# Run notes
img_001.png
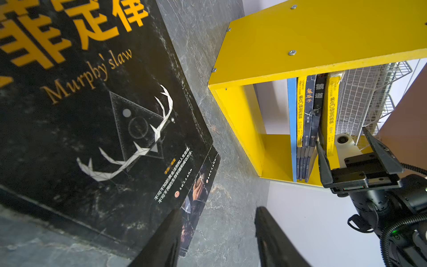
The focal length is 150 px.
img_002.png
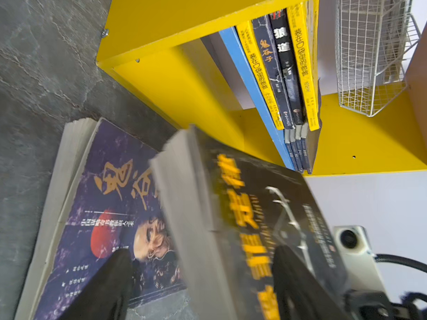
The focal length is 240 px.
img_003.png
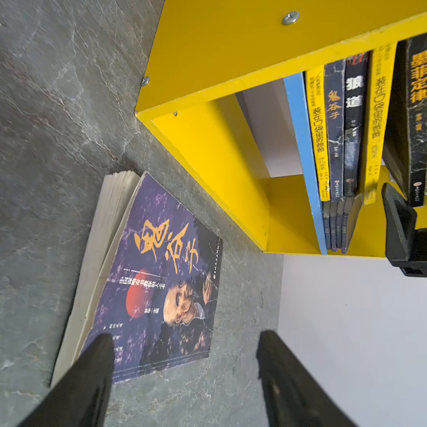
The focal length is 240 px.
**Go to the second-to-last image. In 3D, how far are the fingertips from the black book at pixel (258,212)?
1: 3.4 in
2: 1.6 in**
1

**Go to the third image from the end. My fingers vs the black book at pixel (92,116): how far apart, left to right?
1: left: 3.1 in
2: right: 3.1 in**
1

